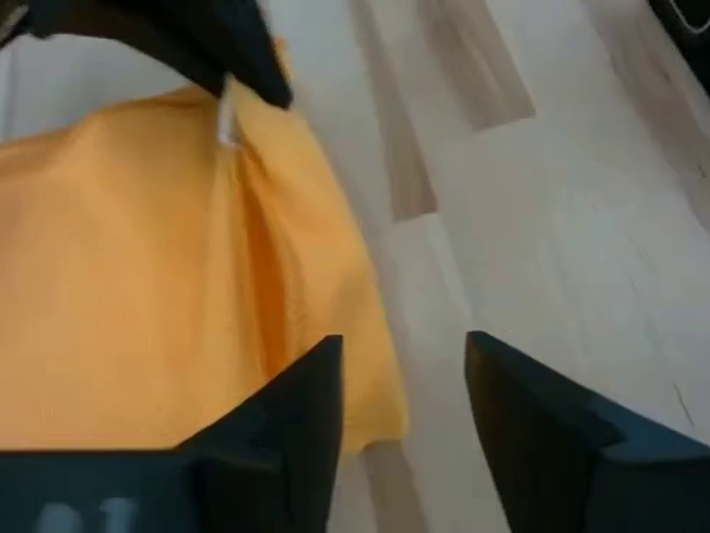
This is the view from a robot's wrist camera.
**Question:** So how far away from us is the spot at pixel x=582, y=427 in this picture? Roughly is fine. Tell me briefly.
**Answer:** The camera sees the spot at pixel x=582, y=427 at a depth of 6 cm.

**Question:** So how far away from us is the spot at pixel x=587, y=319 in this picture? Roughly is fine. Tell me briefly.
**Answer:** The camera sees the spot at pixel x=587, y=319 at a depth of 15 cm.

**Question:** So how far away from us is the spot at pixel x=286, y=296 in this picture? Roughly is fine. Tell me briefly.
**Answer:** The camera sees the spot at pixel x=286, y=296 at a depth of 15 cm.

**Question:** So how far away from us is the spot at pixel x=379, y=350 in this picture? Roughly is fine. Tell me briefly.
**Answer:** The camera sees the spot at pixel x=379, y=350 at a depth of 15 cm.

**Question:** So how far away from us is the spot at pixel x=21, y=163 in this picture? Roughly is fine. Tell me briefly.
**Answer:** The camera sees the spot at pixel x=21, y=163 at a depth of 20 cm.

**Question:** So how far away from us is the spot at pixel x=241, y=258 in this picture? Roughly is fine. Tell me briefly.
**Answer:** The camera sees the spot at pixel x=241, y=258 at a depth of 17 cm.

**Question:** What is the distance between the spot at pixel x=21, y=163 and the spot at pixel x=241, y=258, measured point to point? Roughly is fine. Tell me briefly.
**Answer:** distance from the spot at pixel x=21, y=163 to the spot at pixel x=241, y=258 is roughly 11 cm

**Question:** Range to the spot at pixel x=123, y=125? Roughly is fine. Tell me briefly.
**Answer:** The depth of the spot at pixel x=123, y=125 is 19 cm.

